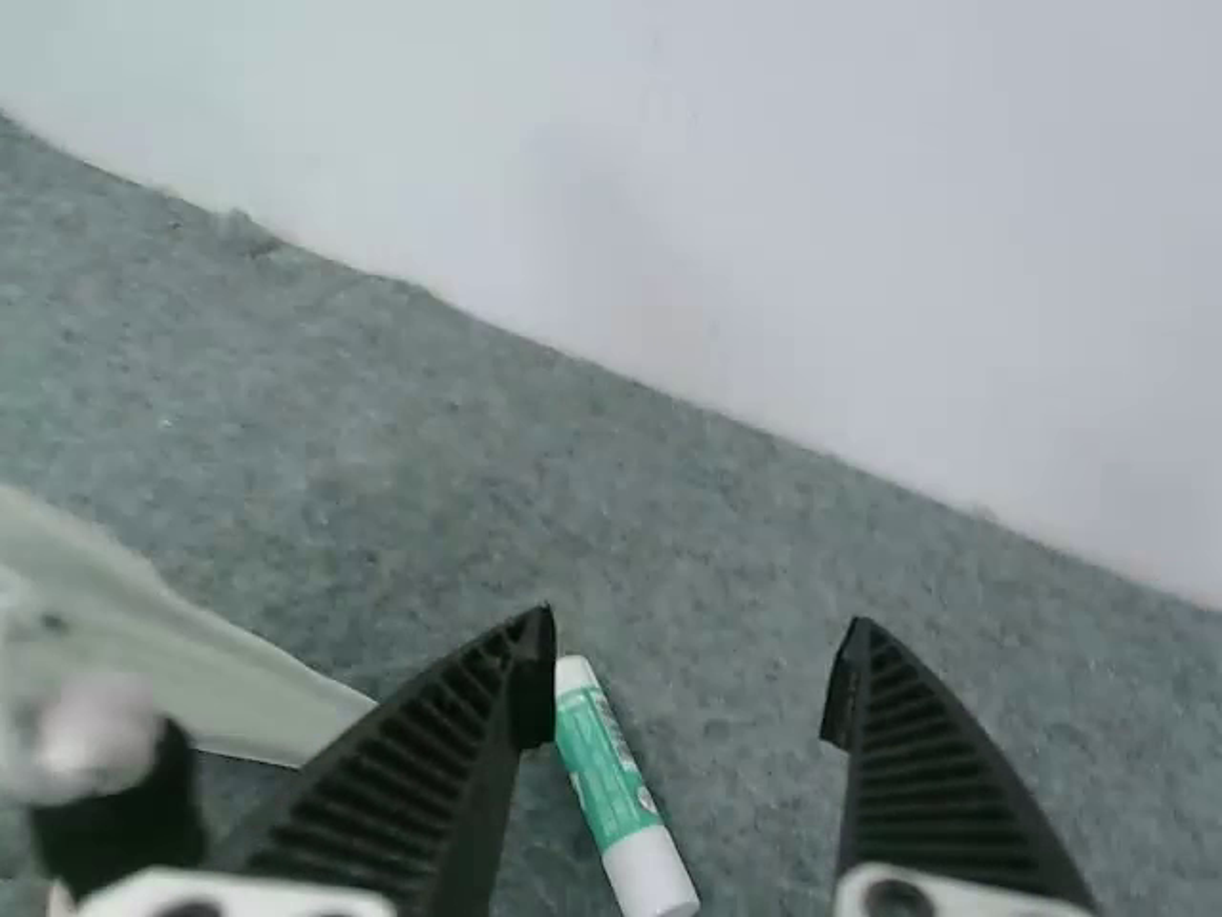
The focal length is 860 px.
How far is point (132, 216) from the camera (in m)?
0.457
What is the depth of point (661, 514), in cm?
34.7
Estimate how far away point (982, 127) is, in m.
0.292
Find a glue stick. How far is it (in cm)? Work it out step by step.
Pixel: (611, 780)
Edges: (581, 807), (642, 780)
Size in the image = sqrt((642 - 581)^2 + (807 - 780)^2) = 67 px
Actual size: about 1.9 cm
Distance = focal length * actual size / size in the image = 860 * 1.9 / 67 = 24.4 cm
